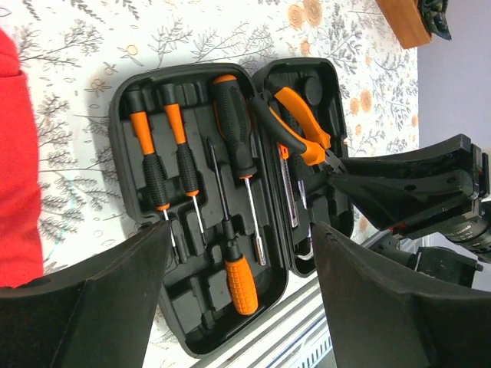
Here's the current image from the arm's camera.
1. To get my fingers lined up with the tool case seen at x=203, y=320, which way and how far do I move sideways?
left 1.6 in
2. To get my fingers lined up with the red cloth seen at x=21, y=252, which way and how far do I move sideways?
left 5.5 in
3. To get my fingers lined up with the orange-handled pliers seen at x=312, y=147, which way and how far do I move sideways?
right 2.7 in
4. Compute the distance along the gripper's forward axis from the finger tips to the orange-handled pliers seen at x=312, y=147.
roughly 5.4 in
5. What's the approach distance from the fingertips to the red cloth seen at x=21, y=252?
roughly 0.3 in
6. how much further does the gripper need to advance to be level with the tool case seen at x=203, y=320
roughly 0.3 in
